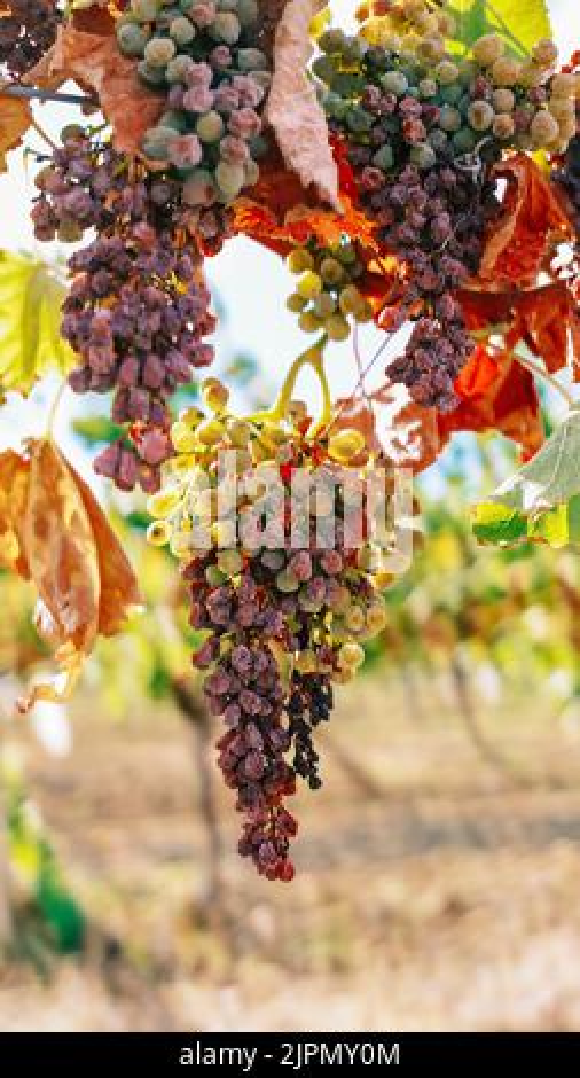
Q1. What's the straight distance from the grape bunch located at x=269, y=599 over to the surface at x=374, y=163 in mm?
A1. 208 mm

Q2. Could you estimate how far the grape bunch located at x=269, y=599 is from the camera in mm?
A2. 1050 mm

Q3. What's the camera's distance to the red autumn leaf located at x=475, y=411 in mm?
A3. 1234 mm

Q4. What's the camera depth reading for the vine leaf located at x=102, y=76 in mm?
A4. 940 mm

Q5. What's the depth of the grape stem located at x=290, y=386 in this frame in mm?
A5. 1132 mm

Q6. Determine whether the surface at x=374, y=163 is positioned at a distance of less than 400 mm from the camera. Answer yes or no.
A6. no

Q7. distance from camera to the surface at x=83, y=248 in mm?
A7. 920 mm

